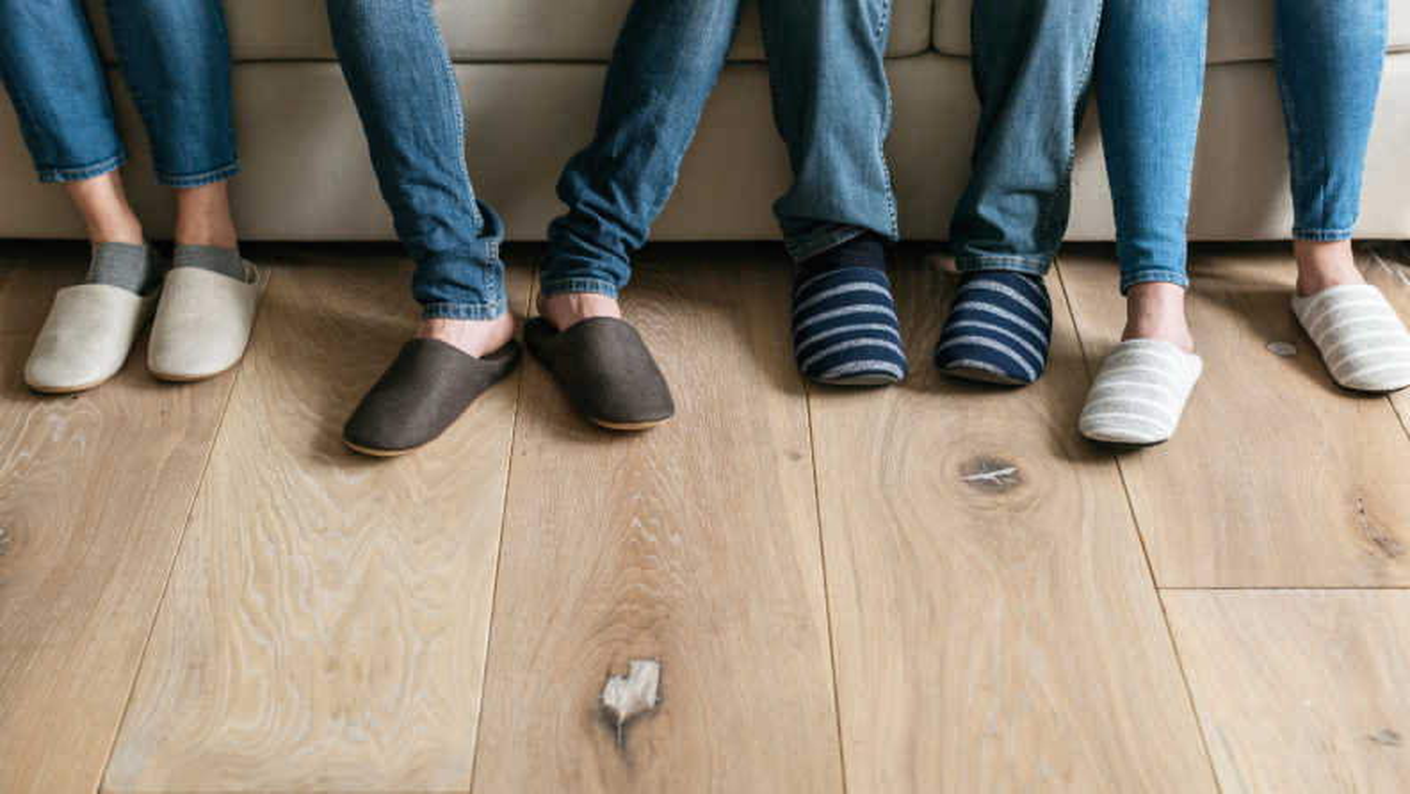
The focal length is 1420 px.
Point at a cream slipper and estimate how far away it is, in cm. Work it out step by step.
Position in the image: (88, 337)
Endpoints: (29, 383), (159, 285)
Apparent span = sqrt((159 - 29)**2 + (383 - 285)**2) = 163 px
Physical span ~ 21.7 cm
Distance from the camera = focal length * physical span / apparent span = 1420 * 21.7 / 163 = 189.0 cm
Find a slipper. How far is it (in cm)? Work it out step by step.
Position in the image: (424, 396)
Endpoints: (348, 442), (513, 340)
Apparent span = sqrt((513 - 348)**2 + (442 - 340)**2) = 194 px
Physical span ~ 24.5 cm
Distance from the camera = focal length * physical span / apparent span = 1420 * 24.5 / 194 = 179.3 cm
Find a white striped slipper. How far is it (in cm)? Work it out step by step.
Position in the image: (1140, 394)
Endpoints: (1092, 438), (1183, 351)
Apparent span = sqrt((1183 - 1092)**2 + (438 - 351)**2) = 126 px
Physical span ~ 15.8 cm
Distance from the camera = focal length * physical span / apparent span = 1420 * 15.8 / 126 = 178.1 cm
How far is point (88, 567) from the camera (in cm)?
164.1
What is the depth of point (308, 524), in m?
1.692
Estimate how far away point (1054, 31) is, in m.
1.791
